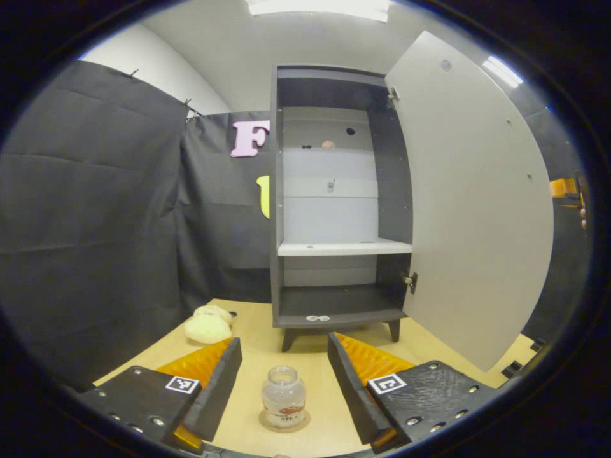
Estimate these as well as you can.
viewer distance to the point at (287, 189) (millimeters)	745
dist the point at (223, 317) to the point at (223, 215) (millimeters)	695
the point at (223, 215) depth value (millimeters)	1131
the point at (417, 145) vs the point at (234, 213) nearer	point at (417, 145)
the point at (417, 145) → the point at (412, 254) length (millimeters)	321
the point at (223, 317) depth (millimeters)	658
